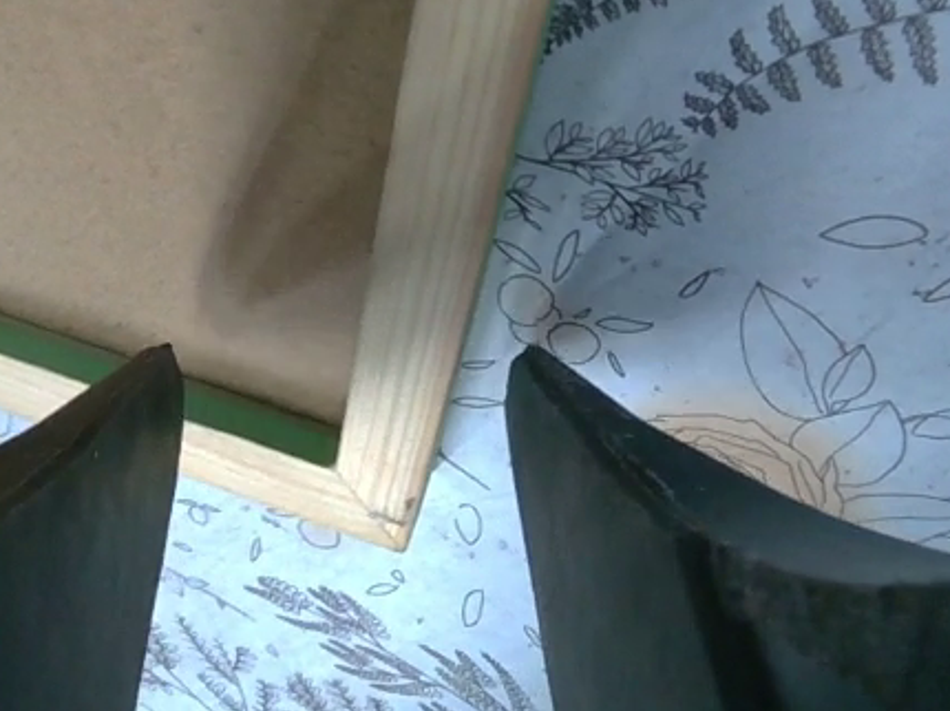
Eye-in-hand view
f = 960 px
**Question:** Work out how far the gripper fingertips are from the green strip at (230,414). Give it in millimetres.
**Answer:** approximately 26 mm

